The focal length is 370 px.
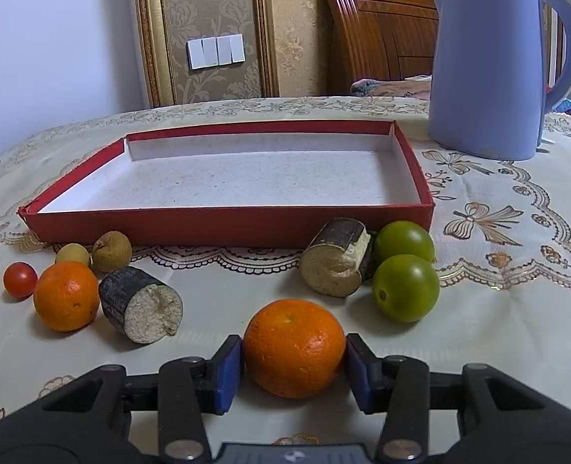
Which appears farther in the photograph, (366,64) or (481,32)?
(366,64)

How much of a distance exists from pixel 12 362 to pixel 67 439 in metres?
0.175

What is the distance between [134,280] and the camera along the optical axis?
0.589 ft

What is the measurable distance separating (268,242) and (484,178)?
0.752ft

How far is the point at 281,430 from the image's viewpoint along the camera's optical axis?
0.134m

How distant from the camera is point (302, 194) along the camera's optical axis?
0.309 meters

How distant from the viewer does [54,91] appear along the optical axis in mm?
873

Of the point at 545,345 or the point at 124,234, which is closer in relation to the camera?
the point at 545,345

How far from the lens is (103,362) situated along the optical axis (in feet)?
0.558

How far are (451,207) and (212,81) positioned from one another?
95.8 cm

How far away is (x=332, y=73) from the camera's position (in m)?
1.270

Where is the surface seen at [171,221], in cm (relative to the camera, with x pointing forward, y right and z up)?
(24.1, -7.6, 0.8)

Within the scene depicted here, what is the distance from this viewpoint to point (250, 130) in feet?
1.318

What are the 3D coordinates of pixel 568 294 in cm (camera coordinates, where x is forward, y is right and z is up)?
(17.9, 17.6, -3.6)

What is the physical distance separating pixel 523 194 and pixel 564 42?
3636mm

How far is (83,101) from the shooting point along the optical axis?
93.9 centimetres

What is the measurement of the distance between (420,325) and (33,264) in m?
0.293

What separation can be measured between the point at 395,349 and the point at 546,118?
0.667 meters

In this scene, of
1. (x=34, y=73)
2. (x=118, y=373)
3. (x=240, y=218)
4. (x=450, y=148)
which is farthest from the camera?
(x=34, y=73)

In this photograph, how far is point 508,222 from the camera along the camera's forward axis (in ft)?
0.832

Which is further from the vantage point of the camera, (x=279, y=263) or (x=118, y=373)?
(x=279, y=263)

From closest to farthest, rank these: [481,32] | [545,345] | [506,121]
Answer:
[545,345] → [481,32] → [506,121]

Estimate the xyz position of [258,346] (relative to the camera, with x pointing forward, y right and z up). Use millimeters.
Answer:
(128, -10, -41)
